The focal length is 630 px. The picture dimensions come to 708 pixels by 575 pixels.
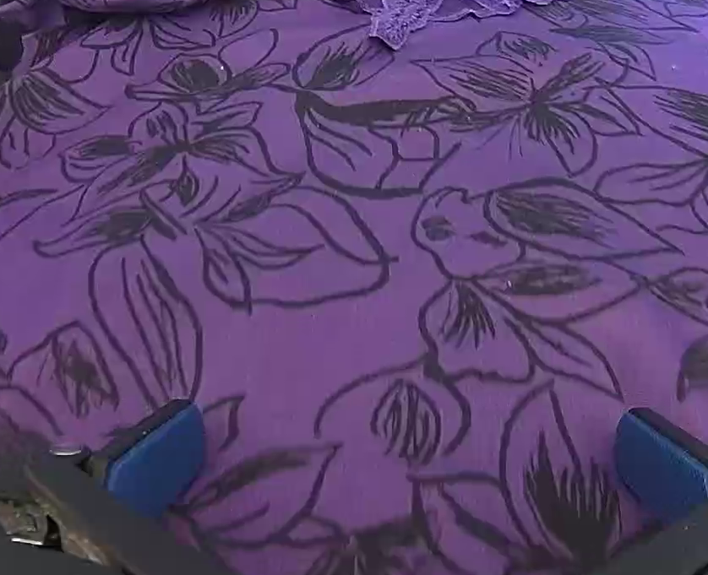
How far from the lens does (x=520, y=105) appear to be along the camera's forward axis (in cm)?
25.8

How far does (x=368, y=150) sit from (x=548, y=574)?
0.546ft

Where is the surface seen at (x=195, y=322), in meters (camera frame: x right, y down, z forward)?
(-0.046, 0.010, 0.181)

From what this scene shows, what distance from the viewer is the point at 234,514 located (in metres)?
0.140

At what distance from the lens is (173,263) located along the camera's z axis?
0.649ft

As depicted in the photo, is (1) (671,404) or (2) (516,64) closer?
(1) (671,404)

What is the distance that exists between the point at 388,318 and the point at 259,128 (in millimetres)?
114

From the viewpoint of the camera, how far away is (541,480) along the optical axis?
14.1 centimetres

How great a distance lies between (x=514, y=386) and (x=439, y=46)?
0.641 ft

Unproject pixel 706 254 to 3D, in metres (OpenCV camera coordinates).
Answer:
(0.119, -0.011, 0.190)

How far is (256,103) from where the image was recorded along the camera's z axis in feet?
0.870

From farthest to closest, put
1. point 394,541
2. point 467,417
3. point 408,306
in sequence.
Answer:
point 408,306 > point 467,417 > point 394,541

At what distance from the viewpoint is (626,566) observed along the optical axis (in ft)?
0.200

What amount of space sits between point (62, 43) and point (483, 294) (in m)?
0.278

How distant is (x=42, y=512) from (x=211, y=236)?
13.8 cm

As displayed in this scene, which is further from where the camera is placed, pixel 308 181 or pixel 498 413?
pixel 308 181

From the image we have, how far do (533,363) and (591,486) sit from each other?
39 millimetres

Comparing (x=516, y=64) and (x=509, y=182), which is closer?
(x=509, y=182)

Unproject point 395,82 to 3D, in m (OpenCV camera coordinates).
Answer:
(0.018, -0.091, 0.269)

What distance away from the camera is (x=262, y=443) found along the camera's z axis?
0.153 metres

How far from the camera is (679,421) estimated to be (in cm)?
14.8

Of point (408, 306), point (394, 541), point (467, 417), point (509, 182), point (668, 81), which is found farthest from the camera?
point (668, 81)

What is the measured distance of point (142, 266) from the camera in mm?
197
